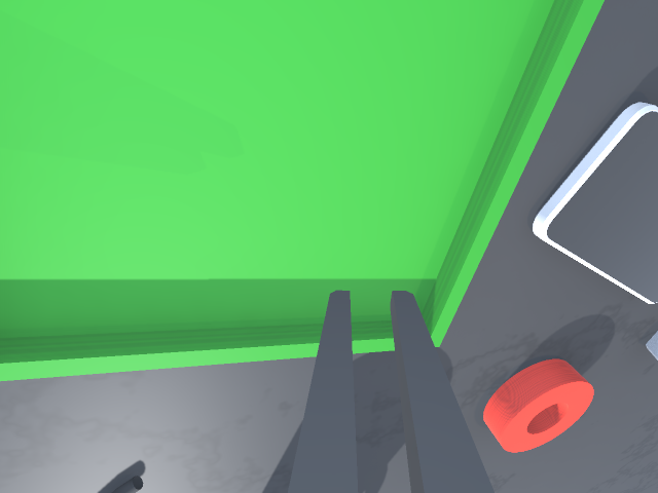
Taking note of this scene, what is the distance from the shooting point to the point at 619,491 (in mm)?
495

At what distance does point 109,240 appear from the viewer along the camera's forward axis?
0.126 metres

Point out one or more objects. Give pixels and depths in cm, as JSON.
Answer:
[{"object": "tray", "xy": [256, 168], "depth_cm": 12.8}, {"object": "phone", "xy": [612, 205], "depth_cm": 18.5}]

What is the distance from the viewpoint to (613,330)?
0.874ft

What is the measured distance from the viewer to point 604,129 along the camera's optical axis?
16.9 cm

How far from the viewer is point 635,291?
0.762 ft

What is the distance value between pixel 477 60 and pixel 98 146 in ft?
0.397

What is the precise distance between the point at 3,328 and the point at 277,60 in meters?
0.124

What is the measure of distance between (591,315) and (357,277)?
0.577 feet

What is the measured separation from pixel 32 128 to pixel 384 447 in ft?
0.814

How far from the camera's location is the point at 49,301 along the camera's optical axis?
130 millimetres

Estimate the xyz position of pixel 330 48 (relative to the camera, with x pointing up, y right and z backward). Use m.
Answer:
(0.058, 0.000, -0.116)

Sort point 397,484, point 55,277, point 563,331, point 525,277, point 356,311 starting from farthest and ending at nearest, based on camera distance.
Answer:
point 397,484, point 563,331, point 525,277, point 356,311, point 55,277

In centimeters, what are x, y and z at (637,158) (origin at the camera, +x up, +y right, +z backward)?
(3.8, 13.5, -17.3)

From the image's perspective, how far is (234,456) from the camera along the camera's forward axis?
21.1cm

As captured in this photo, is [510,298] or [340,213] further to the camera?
[510,298]

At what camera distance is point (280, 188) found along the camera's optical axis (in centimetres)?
13.4

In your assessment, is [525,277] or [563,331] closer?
[525,277]
